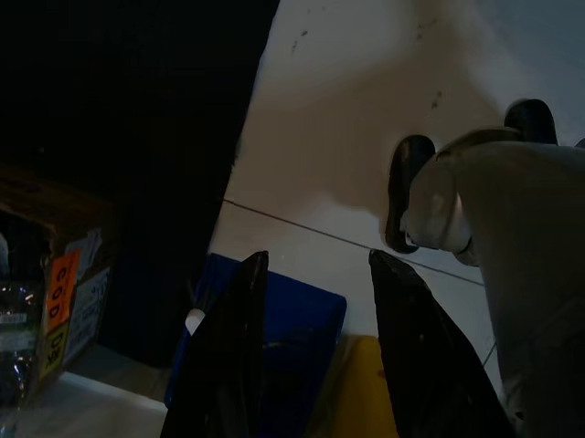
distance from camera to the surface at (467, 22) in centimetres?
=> Approx. 51.1 cm.
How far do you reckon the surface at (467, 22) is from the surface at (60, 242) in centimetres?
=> Approx. 57.7 cm.
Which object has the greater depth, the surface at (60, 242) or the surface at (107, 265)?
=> The surface at (107, 265).
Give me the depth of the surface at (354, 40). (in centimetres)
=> Approx. 52.8 cm.
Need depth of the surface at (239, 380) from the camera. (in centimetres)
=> Approx. 6.9 cm.
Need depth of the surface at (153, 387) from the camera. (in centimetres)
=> Approx. 61.1 cm.
